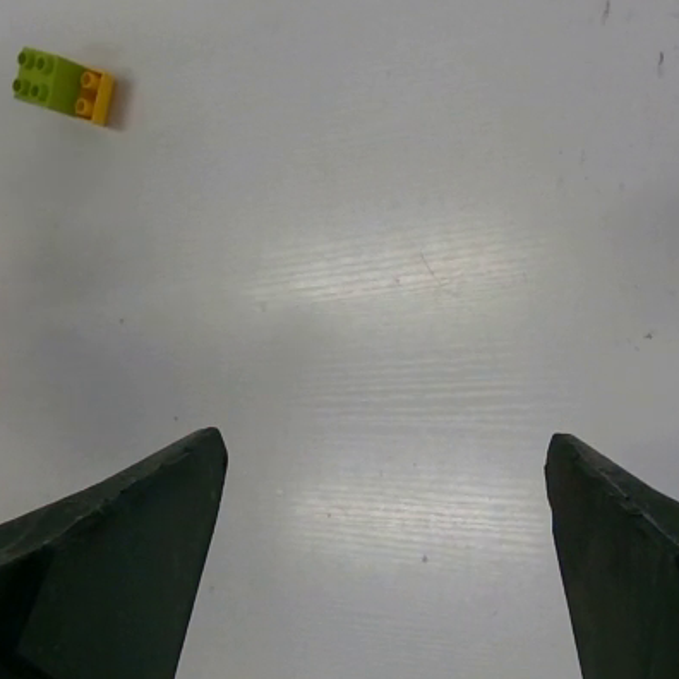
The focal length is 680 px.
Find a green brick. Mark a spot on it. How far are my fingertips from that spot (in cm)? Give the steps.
Where the fingertips would meet: at (381, 447), depth ≈ 14.9 cm
Green brick: at (47, 83), depth ≈ 39.9 cm
Forward = object depth − fingertip depth = 39.9 − 14.9 = 25.0 cm
Right of the fingertips ≈ -20.9 cm
Down from the fingertips ≈ -18.7 cm
Straight-line distance = √(forward² + right² + down²) = √(25.0² + (-20.9)² + (-18.7)²) = 37.6 cm
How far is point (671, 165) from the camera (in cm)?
30.1
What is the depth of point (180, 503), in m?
0.12
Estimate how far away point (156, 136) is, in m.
0.41
